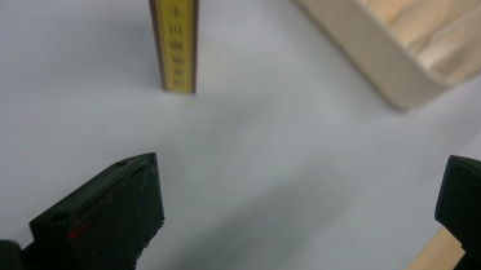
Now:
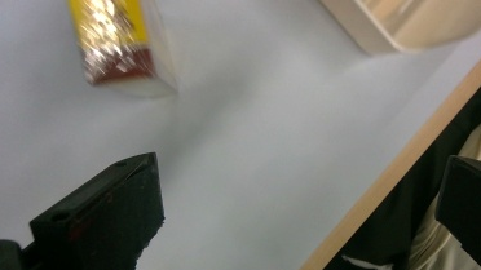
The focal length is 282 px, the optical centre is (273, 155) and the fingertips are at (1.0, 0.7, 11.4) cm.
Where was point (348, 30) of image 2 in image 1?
[375, 83]
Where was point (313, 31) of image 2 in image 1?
[340, 81]
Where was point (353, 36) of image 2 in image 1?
[380, 88]
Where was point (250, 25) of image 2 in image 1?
[281, 61]
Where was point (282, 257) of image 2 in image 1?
out of view
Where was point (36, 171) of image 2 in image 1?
out of view
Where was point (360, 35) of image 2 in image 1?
[388, 84]
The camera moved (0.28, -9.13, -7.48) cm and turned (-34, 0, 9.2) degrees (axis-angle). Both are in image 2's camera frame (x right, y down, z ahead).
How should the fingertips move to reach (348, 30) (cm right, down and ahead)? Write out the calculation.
In image 1: (375, 83)
Lens distortion: small
With the camera's turn undone = (375, 83) rotated by (34, 0, -9.2) degrees = (388, -190)
Shift in y = -190 - 30 = -220 px
Pixels from centre = -190 - 155 = -345 px
Depth = (focal length * move down - pixels from centre * move ahead) / shift = (282 * (-9.13) - (-345) * (-7.48)) / (-220) = (-2574.66 - 2580.6) / (-220) = -5155.26 / (-220) = 23.4 cm
Right of the camera = (x - centre x) * depth / focal length = (348 - 273) * 23.4 / 282 = 6.2 cm
Down from the camera = (y - centre y) * depth / focal length = (30 - 155) * 23.4 / 282 = -10.4 cm
Offset = (right, down, depth) - fingertips = (6.2, -10.4, 23.4) - (1.0, 0.7, 11.4) = (5.2, -11.1, 12.0) cm
Between the fingers? no
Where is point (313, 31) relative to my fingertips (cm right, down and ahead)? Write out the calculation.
In image 1: (340, 81)
Lens distortion: small
With the camera's turn undone = (340, 81) rotated by (34, 0, -9.2) degrees = (335, -183)
Shift in y = -183 - 31 = -214 px
Pixels from centre = -183 - 155 = -338 px
Depth = (focal length * move down - pixels from centre * move ahead) / shift = (282 * (-9.13) - (-338) * (-7.48)) / (-214) = (-2574.66 - 2528.24) / (-214) = -5102.9 / (-214) = 23.8 cm
Right of the camera = (x - centre x) * depth / focal length = (313 - 273) * 23.8 / 282 = 3.4 cm
Down from the camera = (y - centre y) * depth / focal length = (31 - 155) * 23.8 / 282 = -10.5 cm
Offset = (right, down, depth) - fingertips = (3.4, -10.5, 23.8) - (1.0, 0.7, 11.4) = (2.4, -11.2, 12.4) cm
Between the fingers? no
